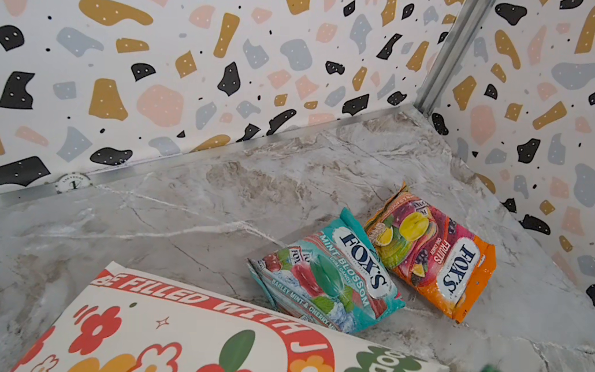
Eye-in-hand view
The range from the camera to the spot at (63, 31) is 0.40 m.
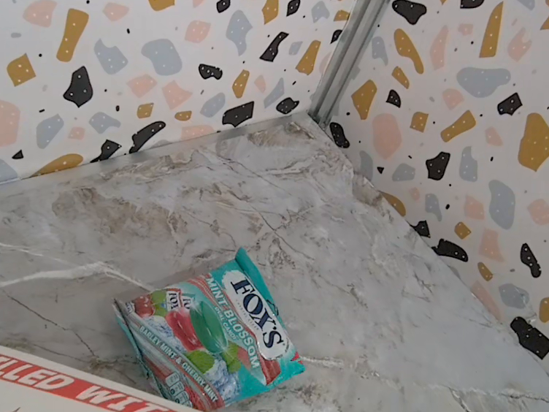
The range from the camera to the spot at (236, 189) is 0.62 m.
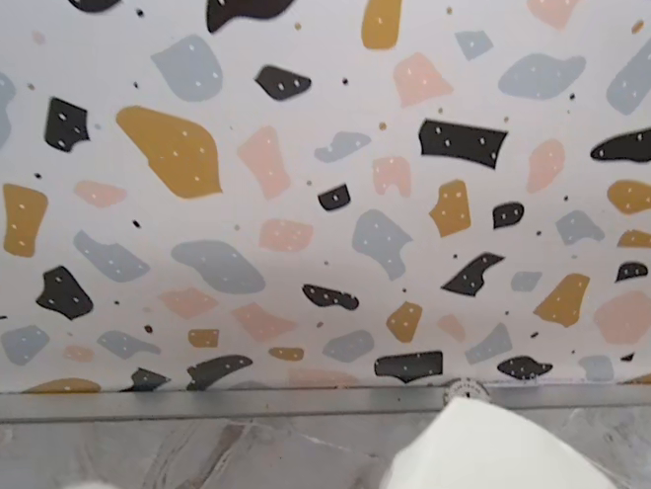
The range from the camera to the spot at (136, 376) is 0.50 m.
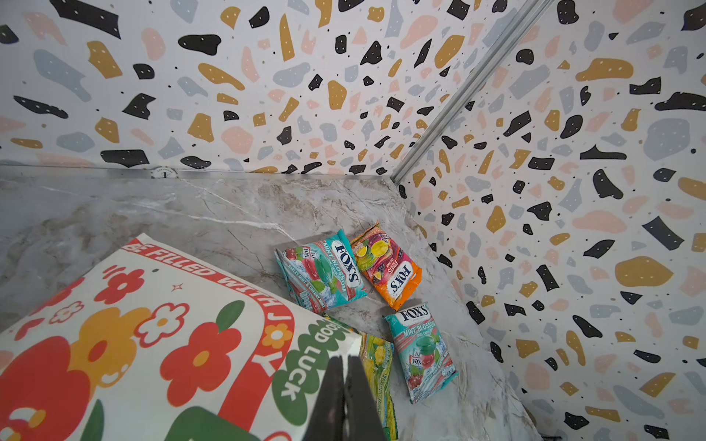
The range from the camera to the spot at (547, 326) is 0.57 m.
